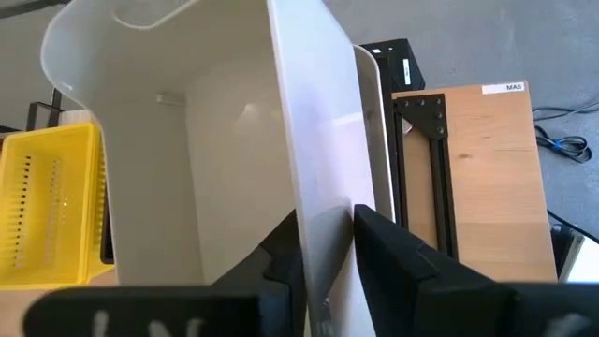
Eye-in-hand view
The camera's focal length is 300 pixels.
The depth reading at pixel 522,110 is 38 cm.
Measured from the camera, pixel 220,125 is 21 cm away.
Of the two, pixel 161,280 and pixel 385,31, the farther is pixel 385,31.
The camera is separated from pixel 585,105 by 101 cm.
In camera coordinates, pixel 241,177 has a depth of 20 cm.
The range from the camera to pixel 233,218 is 21 cm.
